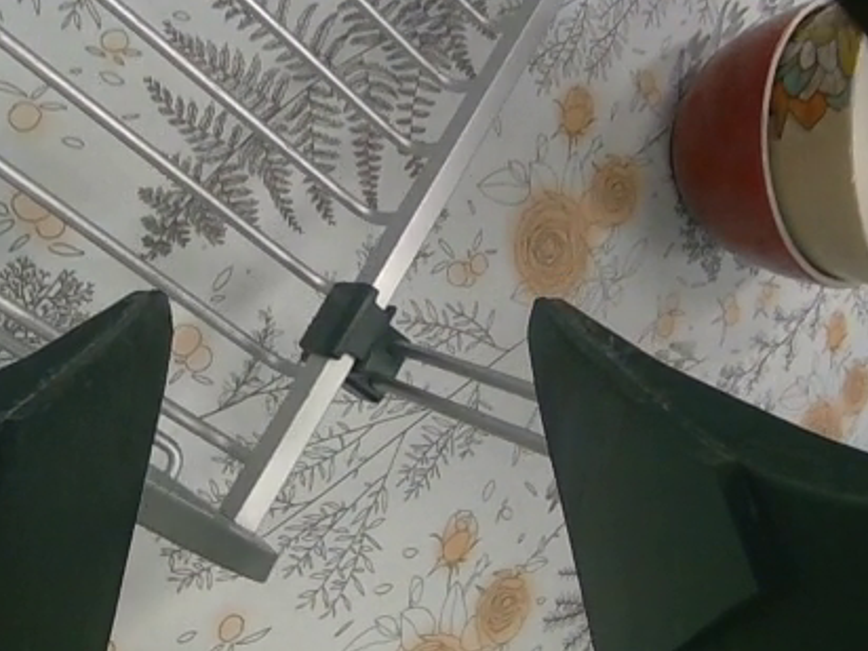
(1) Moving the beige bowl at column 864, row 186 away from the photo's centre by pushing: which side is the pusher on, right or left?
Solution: left
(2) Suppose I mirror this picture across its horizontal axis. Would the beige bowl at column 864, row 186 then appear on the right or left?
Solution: right
